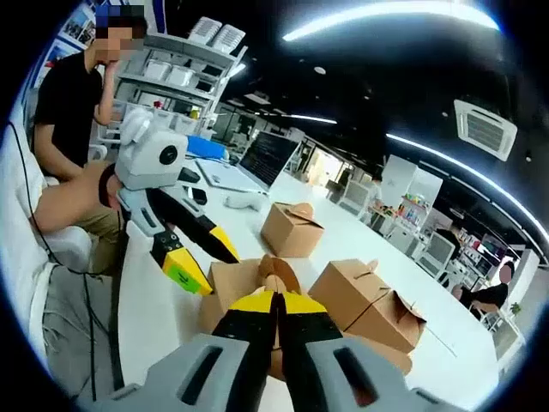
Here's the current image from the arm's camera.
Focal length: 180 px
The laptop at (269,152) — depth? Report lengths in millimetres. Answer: Roughly 806mm.
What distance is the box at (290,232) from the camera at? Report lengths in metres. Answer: The camera is 0.350m from the box at (290,232).
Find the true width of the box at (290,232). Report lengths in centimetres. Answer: Probably around 13.9cm.
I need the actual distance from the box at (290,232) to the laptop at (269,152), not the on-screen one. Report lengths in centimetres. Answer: Around 55.0cm, point to point.
